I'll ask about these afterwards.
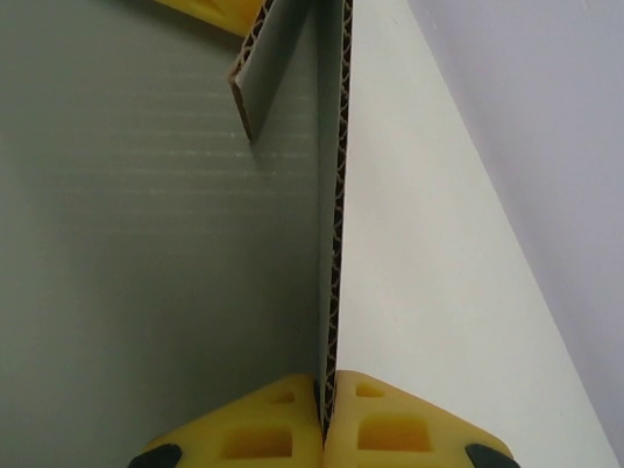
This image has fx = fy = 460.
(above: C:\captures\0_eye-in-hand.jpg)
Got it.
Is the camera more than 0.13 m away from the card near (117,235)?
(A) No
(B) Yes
(A)
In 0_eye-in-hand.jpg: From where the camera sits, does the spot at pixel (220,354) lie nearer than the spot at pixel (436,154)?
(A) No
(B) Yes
(B)
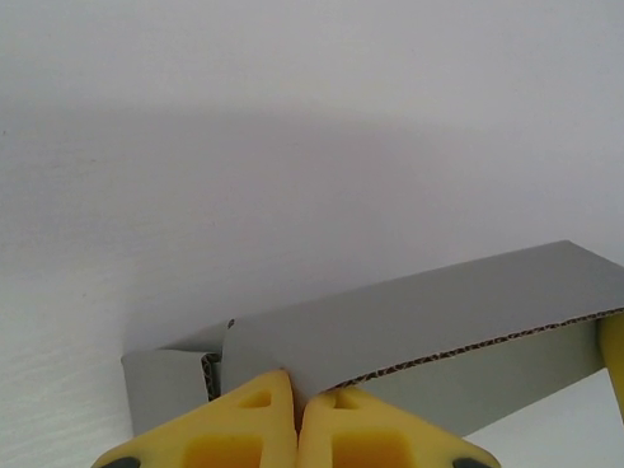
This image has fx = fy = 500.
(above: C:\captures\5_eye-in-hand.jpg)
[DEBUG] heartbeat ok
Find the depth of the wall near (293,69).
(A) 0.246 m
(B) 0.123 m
(A)
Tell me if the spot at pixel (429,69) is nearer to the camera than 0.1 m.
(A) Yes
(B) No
(B)
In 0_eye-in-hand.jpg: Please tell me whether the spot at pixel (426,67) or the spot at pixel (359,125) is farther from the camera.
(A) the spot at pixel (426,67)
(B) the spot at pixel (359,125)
(A)
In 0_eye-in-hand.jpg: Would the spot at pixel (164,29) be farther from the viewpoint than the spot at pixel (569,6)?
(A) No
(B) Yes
(A)
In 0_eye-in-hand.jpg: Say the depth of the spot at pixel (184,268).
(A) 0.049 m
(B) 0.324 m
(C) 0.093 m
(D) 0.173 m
(C)
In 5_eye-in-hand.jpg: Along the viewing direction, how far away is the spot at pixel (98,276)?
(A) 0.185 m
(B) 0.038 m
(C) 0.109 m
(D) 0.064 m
(A)
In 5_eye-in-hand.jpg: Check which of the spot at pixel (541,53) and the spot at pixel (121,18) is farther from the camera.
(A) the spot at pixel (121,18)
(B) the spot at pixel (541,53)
(B)
